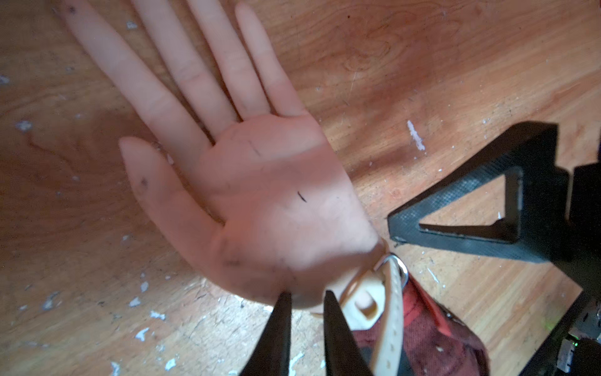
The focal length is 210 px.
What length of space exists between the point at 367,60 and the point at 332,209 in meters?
0.113

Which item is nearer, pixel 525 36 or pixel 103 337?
pixel 103 337

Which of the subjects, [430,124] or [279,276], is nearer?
[279,276]

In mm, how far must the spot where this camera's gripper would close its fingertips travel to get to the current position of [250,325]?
59

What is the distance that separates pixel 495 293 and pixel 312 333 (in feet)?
0.694

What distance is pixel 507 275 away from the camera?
23.0 cm

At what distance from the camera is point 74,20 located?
3.74 inches

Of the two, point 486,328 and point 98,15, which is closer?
point 98,15

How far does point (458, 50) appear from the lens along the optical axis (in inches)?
7.47

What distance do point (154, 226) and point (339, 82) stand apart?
140 millimetres

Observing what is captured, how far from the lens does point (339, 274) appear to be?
101 millimetres

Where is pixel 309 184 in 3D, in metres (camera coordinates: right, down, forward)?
(0.003, 0.001, 0.103)

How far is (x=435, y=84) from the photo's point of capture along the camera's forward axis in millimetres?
180

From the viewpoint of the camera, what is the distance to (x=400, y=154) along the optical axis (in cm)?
16.9

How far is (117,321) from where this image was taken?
106 mm

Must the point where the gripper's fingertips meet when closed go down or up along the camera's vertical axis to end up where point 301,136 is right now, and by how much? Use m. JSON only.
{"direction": "up", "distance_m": 0.072}

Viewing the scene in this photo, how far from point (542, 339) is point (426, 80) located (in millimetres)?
341

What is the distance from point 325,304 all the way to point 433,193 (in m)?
0.076

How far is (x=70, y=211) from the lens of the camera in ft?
0.321

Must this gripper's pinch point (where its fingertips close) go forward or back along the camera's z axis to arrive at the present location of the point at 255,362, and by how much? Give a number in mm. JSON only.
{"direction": "back", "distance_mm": 35}

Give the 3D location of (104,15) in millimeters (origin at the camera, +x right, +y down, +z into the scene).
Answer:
(-95, -74, 100)

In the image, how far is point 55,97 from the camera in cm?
9.5

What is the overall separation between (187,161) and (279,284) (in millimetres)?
70

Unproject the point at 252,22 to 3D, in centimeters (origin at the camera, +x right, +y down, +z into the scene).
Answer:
(-2.9, -8.2, 11.6)

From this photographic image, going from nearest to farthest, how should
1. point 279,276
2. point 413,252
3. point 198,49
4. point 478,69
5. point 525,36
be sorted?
point 279,276, point 198,49, point 413,252, point 478,69, point 525,36

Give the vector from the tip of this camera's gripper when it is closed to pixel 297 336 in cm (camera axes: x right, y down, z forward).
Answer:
(-0.5, 4.7, 4.7)

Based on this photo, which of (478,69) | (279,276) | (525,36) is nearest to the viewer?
(279,276)
